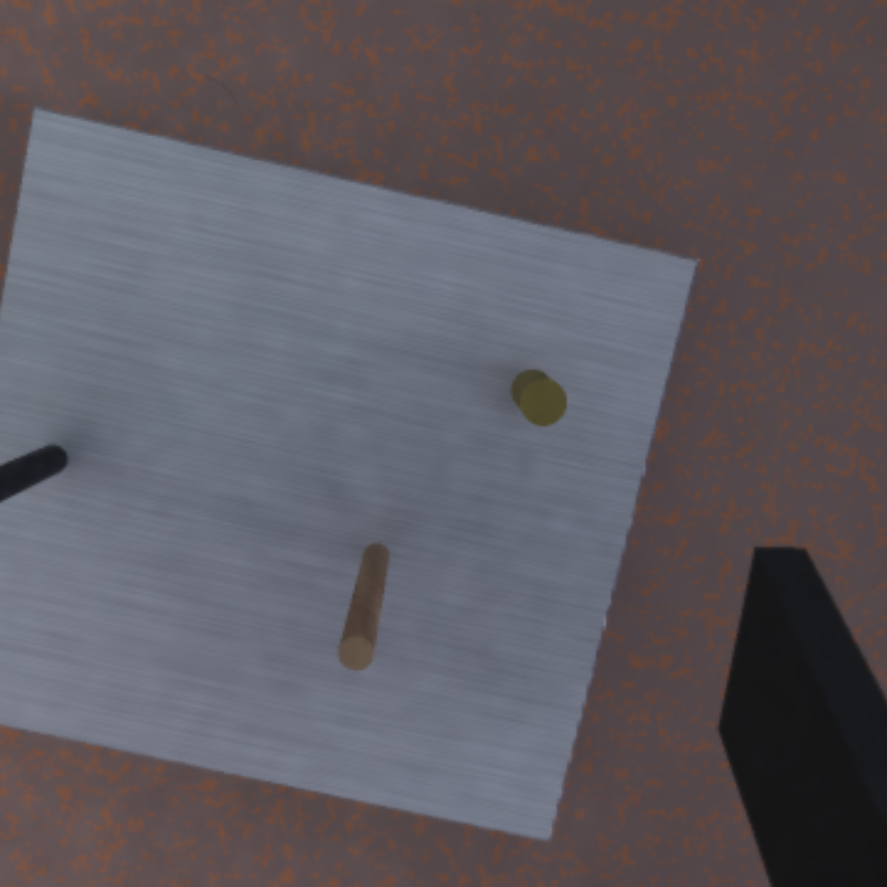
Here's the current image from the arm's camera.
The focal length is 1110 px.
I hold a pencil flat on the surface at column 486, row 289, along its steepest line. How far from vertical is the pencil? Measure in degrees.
approx. 90°

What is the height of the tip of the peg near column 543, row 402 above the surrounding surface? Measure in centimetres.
approx. 1.9 cm

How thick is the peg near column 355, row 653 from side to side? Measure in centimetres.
approx. 0.4 cm

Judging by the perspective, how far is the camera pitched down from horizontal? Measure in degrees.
approx. 82°

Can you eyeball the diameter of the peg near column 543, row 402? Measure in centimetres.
approx. 0.7 cm

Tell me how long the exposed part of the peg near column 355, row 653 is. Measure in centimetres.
approx. 5.0 cm

